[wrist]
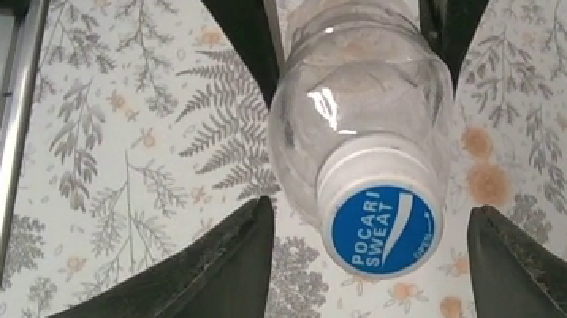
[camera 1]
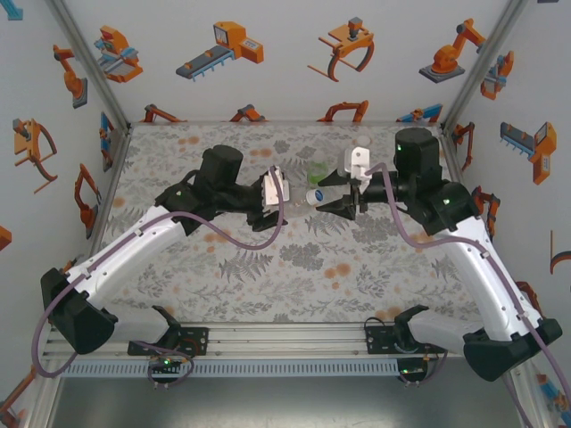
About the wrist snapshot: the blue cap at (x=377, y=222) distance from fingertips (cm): 0.6
